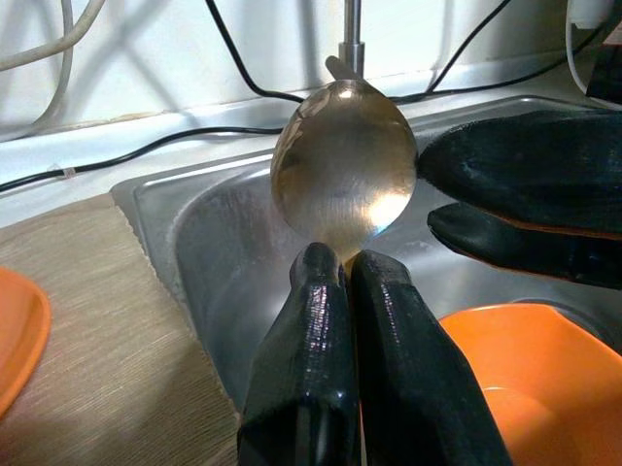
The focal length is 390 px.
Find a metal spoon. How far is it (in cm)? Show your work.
Pixel: (341, 175)
Edge pixels: (301, 234), (387, 99)
Size in pixels = sqrt((387 - 301)**2 + (234 - 99)**2) = 160 px
True size ~ 5.1 cm
Distance from the camera = focal length * true size / size in pixels = 390 * 5.1 / 160 = 12.4 cm
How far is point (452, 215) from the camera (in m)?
0.13
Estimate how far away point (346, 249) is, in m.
0.12
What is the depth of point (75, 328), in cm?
19.4
